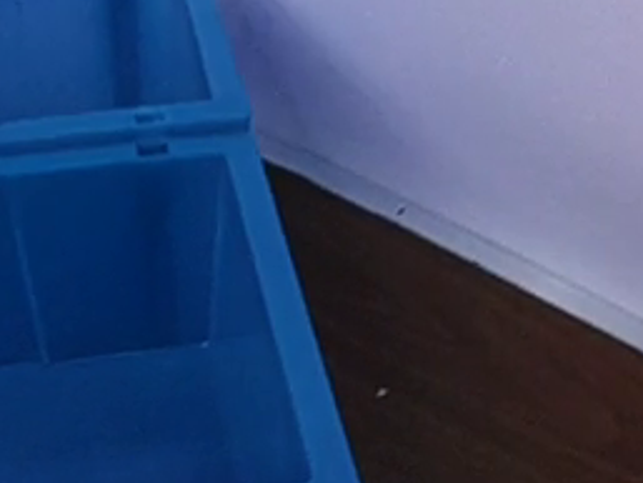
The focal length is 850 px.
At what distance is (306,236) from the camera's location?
43.5cm

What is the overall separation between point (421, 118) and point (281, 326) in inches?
8.89

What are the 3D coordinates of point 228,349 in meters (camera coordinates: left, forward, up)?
(0.035, 0.322, -0.041)

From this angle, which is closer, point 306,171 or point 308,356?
point 308,356

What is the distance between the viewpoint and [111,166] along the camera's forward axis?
0.288m

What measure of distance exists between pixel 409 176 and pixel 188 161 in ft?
0.652

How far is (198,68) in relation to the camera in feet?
1.116

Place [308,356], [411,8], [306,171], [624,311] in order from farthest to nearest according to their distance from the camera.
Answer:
[306,171] → [624,311] → [411,8] → [308,356]

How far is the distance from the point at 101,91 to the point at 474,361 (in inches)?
9.36

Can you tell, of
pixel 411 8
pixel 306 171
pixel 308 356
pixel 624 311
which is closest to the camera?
pixel 308 356

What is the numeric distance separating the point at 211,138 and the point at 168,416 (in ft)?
0.394

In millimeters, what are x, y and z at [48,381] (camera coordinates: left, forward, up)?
(117, 348, -59)

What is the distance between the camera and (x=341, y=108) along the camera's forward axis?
1.531 ft

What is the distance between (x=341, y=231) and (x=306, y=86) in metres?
0.088

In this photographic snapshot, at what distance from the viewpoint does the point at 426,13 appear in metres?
0.404

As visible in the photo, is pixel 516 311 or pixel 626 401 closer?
pixel 626 401

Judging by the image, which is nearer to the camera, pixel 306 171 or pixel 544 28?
pixel 544 28

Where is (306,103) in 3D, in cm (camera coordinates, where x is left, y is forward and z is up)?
(0.8, 47.6, 7.8)

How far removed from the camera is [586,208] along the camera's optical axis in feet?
1.393

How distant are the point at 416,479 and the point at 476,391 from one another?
0.184 ft

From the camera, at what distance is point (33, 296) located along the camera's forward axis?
1.054 feet

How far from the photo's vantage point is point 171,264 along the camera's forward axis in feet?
1.088

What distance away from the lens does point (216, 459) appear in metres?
0.333
